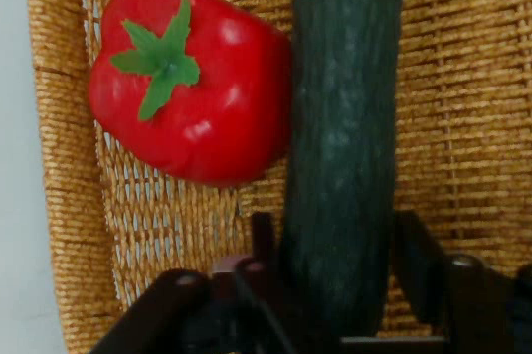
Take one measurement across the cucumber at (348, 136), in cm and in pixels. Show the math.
True size: about 2.9 cm
Edges: (293, 134), (394, 138)
Size in the image = sqrt((394 - 293)^2 + (138 - 134)^2) = 101 px
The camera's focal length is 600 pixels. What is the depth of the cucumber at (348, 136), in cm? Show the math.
Depth = focal length * true size / size in the image = 600 * 2.9 / 101 = 17.2 cm
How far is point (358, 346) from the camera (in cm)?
11.9
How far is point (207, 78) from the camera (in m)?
0.20
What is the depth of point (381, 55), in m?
0.17
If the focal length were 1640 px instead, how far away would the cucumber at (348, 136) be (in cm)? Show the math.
Depth = focal length * true size / size in the image = 1640 * 2.9 / 101 = 47.1 cm
